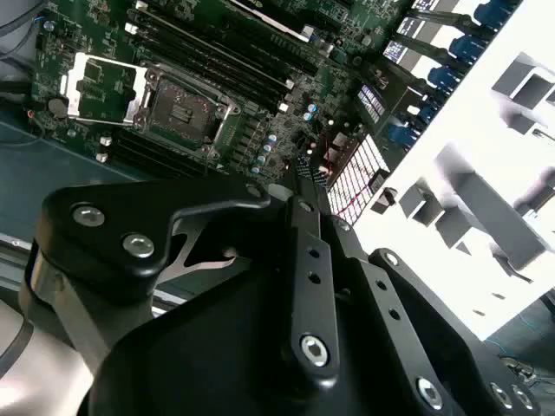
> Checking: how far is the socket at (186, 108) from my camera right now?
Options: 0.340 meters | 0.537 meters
0.340 meters
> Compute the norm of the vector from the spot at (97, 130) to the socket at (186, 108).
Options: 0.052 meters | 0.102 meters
0.102 meters
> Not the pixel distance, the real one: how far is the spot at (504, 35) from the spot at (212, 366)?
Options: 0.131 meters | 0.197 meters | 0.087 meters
0.197 meters
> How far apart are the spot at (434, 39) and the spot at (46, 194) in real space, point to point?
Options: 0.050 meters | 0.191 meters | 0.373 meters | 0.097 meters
0.373 meters
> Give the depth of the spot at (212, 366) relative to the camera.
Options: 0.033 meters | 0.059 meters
0.059 meters
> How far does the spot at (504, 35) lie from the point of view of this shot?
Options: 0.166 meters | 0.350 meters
0.166 meters
